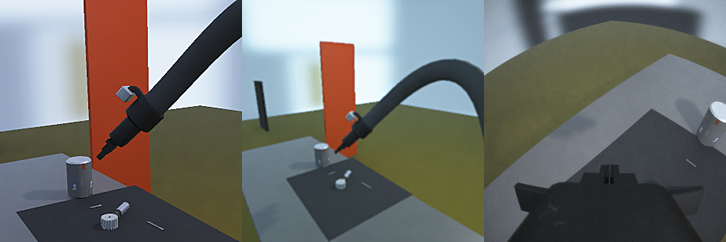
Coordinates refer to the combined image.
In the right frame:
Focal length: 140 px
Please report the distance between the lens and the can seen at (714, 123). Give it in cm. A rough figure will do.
27 cm.
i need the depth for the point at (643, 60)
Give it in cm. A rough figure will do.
200 cm.
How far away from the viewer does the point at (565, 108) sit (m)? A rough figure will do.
1.43 m.
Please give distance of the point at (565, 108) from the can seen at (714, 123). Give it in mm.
1339 mm.
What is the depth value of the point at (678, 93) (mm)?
488 mm.
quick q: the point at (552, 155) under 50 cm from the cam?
Yes.
